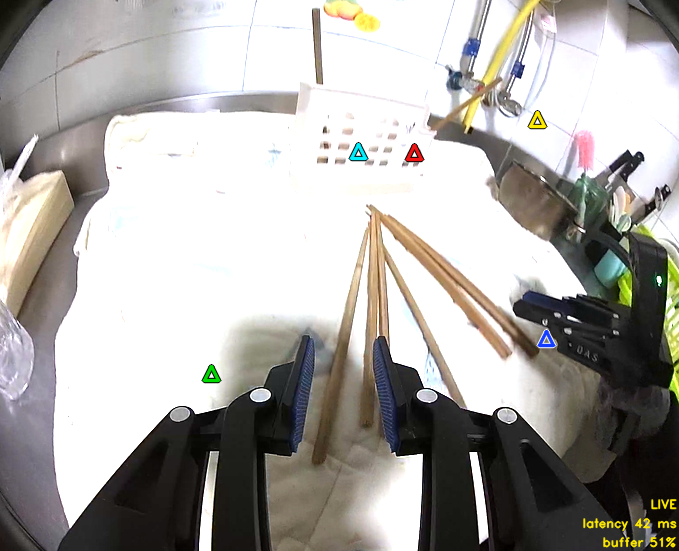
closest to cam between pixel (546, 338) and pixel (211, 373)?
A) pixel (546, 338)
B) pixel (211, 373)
B
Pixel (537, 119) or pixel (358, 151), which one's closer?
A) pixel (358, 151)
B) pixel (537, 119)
A
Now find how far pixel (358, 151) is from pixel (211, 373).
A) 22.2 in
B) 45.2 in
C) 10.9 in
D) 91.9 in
C
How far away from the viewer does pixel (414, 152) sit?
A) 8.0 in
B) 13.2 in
B
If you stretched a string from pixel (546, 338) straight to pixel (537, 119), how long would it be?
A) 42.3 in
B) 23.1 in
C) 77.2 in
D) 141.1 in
B
